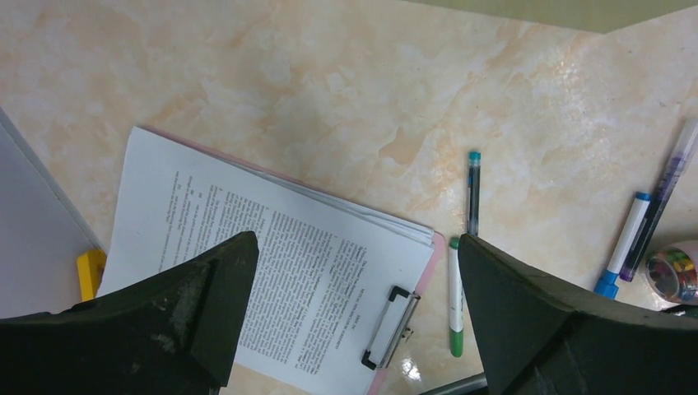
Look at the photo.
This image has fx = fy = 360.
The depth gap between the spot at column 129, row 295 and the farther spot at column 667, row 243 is 0.219 metres.
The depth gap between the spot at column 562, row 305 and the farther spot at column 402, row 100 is 0.222 metres.
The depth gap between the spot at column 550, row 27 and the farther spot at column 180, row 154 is 0.063 metres.
